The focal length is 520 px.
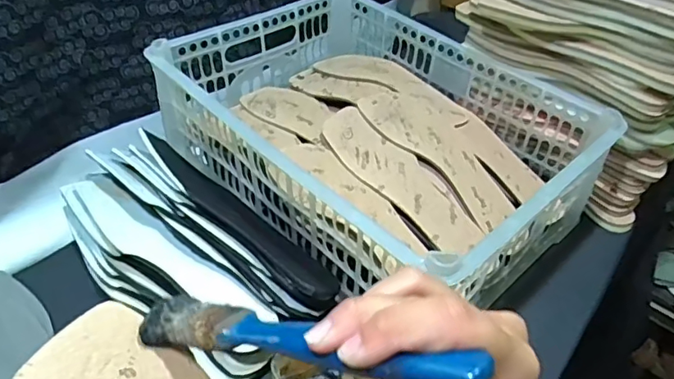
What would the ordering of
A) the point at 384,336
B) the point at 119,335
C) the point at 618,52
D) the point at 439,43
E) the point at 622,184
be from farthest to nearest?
the point at 439,43 → the point at 622,184 → the point at 618,52 → the point at 119,335 → the point at 384,336

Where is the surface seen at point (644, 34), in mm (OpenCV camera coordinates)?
(309, -156, 513)

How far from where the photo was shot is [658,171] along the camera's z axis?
575 millimetres

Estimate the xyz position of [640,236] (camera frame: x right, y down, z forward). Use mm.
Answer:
(511, 79, 855)

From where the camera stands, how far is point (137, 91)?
0.771m

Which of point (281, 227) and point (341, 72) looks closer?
point (281, 227)

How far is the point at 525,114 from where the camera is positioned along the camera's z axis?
0.611m

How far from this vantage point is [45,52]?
25.38 inches

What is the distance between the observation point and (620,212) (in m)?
0.605

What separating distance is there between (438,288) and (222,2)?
0.691 meters

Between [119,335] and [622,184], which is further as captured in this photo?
[622,184]

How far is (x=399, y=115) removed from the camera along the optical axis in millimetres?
602

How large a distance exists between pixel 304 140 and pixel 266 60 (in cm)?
17.2

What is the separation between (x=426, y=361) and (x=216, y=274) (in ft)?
1.170

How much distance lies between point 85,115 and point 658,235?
3.043 feet

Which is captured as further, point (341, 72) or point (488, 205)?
point (341, 72)

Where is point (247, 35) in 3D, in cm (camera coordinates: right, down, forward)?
(-11.2, -19.4, 66.5)

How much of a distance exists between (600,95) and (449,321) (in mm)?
484

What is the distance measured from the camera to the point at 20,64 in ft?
2.029

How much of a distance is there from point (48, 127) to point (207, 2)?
0.277 m

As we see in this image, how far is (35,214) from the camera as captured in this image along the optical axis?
2.425 feet

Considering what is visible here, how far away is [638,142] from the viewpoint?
558mm

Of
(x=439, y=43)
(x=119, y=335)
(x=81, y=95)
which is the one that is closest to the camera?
(x=119, y=335)
